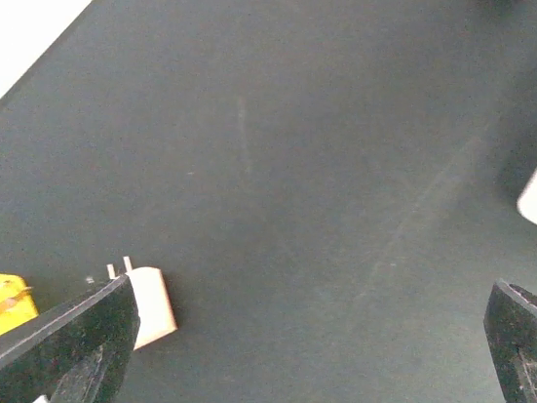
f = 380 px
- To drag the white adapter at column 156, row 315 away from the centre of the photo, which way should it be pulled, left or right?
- left
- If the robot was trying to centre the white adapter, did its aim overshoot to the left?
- no
